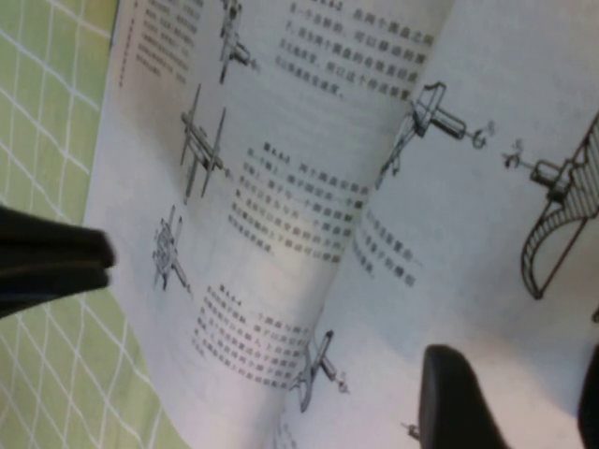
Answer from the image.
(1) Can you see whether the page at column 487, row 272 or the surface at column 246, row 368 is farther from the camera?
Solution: the surface at column 246, row 368
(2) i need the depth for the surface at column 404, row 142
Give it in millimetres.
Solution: 161 millimetres
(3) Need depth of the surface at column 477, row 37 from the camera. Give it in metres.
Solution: 0.140 metres
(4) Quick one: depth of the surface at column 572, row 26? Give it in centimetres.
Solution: 12.2 centimetres
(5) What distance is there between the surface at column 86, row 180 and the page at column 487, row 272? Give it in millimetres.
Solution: 269 millimetres
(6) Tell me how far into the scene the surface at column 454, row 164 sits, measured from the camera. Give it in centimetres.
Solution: 14.7 centimetres
